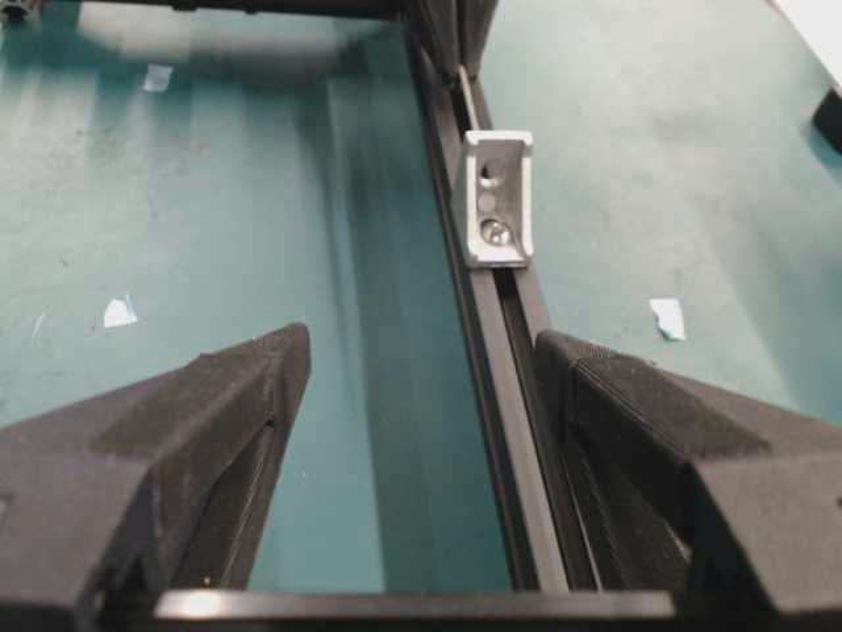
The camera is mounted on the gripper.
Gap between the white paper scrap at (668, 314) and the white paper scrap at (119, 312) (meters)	0.171 meters
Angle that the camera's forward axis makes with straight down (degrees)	42°
